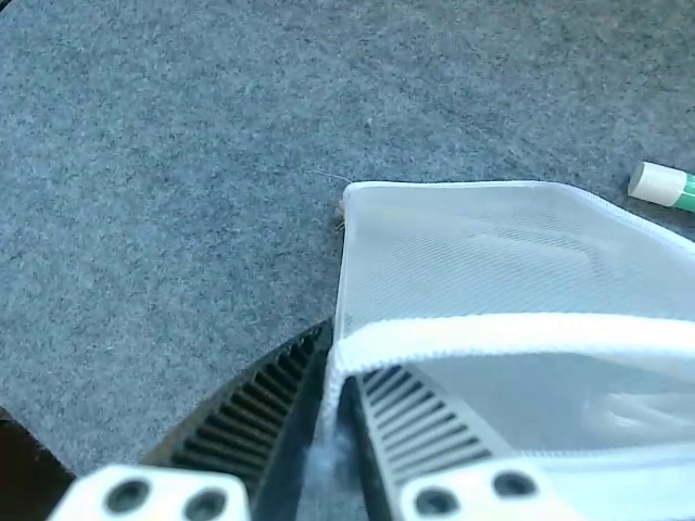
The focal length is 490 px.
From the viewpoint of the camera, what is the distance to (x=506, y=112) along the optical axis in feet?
1.01

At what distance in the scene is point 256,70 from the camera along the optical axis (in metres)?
0.34

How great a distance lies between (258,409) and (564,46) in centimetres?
31.5

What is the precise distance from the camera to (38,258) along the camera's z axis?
12.50 inches

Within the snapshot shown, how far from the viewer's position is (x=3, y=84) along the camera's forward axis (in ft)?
1.18

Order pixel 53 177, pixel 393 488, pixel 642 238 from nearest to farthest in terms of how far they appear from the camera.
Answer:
1. pixel 393 488
2. pixel 642 238
3. pixel 53 177

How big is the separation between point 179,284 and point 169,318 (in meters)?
0.02

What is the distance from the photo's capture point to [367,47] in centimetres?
33.2

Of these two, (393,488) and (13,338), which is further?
(13,338)

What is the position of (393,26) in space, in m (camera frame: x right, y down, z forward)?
(0.030, -0.158, 0.334)

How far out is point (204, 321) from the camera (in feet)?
0.97

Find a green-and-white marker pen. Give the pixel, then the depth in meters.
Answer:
(665,186), 0.264 meters

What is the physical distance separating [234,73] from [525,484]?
32.7 centimetres

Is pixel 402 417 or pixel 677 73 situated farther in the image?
pixel 677 73

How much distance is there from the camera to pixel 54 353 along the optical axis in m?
0.30

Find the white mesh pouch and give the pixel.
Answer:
(490,262)

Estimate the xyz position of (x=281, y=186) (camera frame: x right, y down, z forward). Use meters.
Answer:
(-0.043, -0.047, 0.312)

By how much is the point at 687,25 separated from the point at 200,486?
0.38 meters

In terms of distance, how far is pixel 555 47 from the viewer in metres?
0.32
